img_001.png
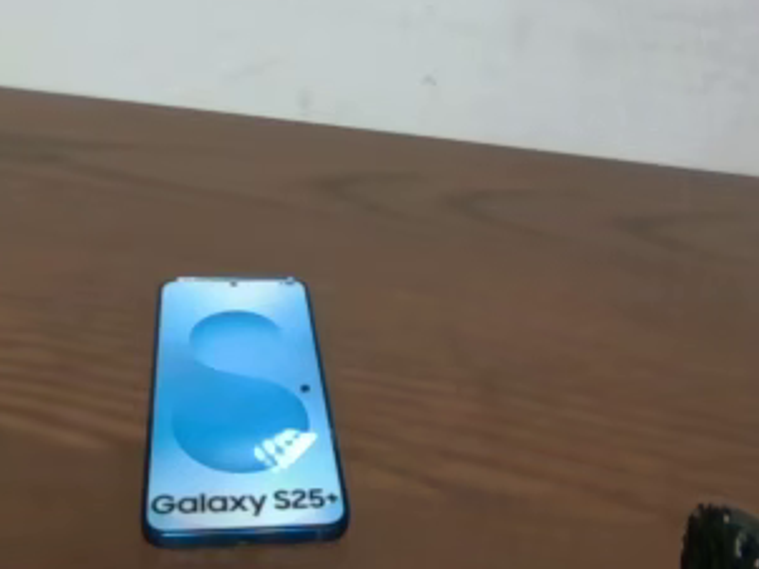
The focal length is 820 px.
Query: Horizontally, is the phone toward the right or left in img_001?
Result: Left
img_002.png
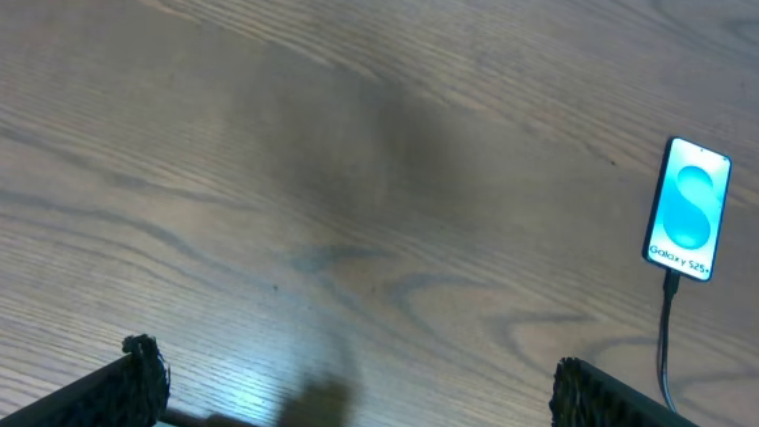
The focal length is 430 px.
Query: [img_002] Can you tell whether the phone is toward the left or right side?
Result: Right
